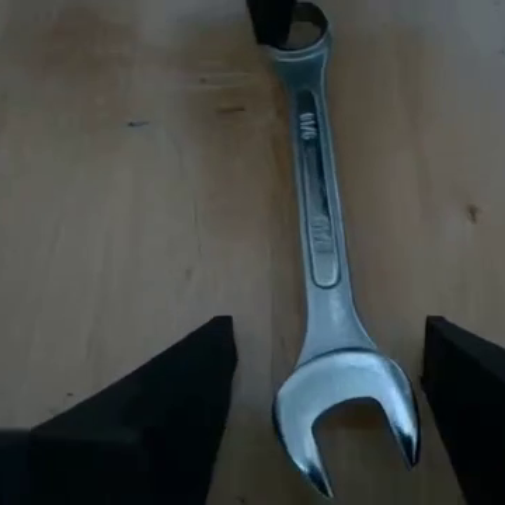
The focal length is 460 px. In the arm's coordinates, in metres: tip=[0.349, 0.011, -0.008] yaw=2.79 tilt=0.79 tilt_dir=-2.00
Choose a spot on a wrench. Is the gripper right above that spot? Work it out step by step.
Wrench: pixel (344, 372)
Where the gripper would land: (324, 332)
Gap right in the image ≈ 0.001 m
Gap up in the image ≈ -0.011 m
Image right, in the arm's axes = (cos(yaw), sin(yaw)) = (cos(2.79), sin(2.79)) = (-0.939, 0.344)
Image up, in the arm's axes = (-sin(yaw), cos(yaw)) = (-0.344, -0.939)
Move = gap right × image right + gap up × image up = 0.001 × (-0.939, 0.344) + (-0.011) × (-0.344, -0.939) = (0.003, 0.011) m
Goal = tip + move = (0.349, 0.011) + (0.003, 0.011) = (0.352, 0.022) m
Length of the move = √(0.003² + 0.011²) = 0.011 m
Lined up (within 0.02 m)? 0.011 < 0.02, so yes
